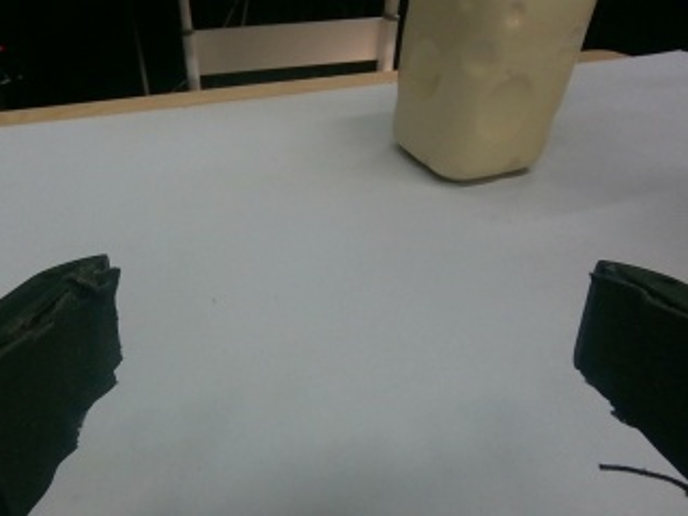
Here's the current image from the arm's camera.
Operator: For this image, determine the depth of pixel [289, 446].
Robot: Depth: 15.8cm.
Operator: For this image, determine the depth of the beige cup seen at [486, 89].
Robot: Depth: 26.4cm.
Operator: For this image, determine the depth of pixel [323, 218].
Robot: Depth: 26.8cm.
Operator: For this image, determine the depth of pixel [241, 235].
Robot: Depth: 25.1cm.
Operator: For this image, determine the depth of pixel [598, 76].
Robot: Depth: 50.8cm.
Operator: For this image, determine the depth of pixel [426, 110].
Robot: Depth: 29.6cm.
